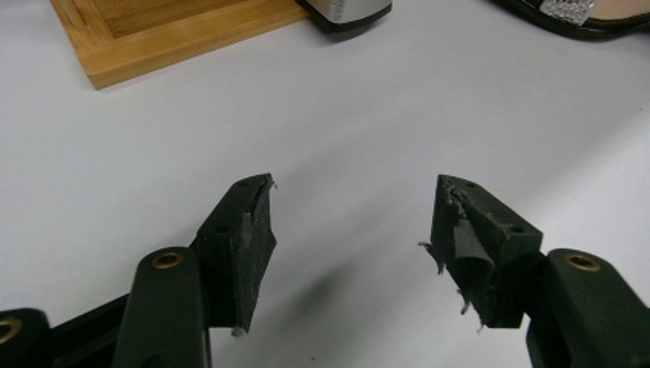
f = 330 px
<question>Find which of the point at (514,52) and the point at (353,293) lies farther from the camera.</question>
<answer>the point at (514,52)</answer>
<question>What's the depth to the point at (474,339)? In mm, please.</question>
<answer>approximately 140 mm</answer>
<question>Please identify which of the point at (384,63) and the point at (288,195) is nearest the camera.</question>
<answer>the point at (288,195)</answer>
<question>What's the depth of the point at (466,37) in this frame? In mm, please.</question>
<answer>approximately 229 mm</answer>
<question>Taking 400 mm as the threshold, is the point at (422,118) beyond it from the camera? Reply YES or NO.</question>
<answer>NO</answer>
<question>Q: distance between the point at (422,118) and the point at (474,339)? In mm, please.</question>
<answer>approximately 116 mm</answer>
